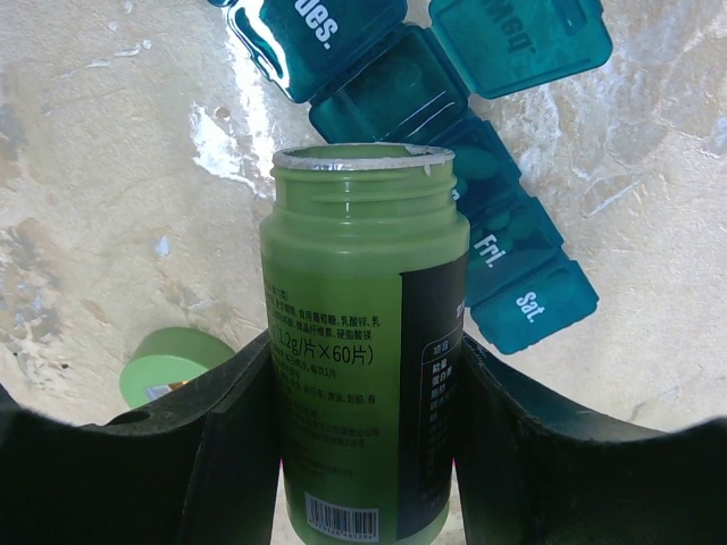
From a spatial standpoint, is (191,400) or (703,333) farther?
(703,333)

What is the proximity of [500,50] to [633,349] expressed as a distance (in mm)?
153

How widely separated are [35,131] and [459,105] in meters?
0.140

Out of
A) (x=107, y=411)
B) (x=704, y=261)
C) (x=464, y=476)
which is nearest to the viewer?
(x=464, y=476)

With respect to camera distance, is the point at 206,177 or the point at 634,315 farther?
the point at 634,315

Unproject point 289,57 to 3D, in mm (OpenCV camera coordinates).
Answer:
(-21, -57, 114)

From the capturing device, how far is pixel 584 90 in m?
0.138

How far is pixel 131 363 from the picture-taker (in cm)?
18.4

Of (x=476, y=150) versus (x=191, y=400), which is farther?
(x=476, y=150)

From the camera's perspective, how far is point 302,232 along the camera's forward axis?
0.088m

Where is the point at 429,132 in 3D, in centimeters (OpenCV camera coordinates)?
(1.6, -4.2, 12.8)

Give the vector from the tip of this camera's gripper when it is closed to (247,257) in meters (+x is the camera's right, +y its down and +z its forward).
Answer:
(-0.048, -0.027, 0.025)

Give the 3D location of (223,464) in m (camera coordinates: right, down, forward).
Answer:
(-0.026, 0.032, 0.077)

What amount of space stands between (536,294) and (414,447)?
0.077m

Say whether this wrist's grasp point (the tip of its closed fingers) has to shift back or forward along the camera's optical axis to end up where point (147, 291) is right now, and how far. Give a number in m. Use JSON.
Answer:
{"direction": "forward", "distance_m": 0.035}

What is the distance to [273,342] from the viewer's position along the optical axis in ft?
0.346

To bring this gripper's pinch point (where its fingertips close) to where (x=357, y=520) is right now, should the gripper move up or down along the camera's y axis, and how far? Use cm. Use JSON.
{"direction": "down", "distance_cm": 4.0}

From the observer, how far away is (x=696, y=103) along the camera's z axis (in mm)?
140

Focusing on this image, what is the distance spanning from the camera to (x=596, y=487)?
0.054m

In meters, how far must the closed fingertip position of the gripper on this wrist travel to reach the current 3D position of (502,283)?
0.049

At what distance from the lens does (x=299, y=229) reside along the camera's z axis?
89mm

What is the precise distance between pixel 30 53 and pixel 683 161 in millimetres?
213

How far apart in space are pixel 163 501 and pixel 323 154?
0.249 feet

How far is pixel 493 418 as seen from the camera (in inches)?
3.45

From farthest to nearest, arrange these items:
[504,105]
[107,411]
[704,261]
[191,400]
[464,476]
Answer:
[107,411]
[704,261]
[504,105]
[464,476]
[191,400]

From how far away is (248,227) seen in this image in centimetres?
16.7
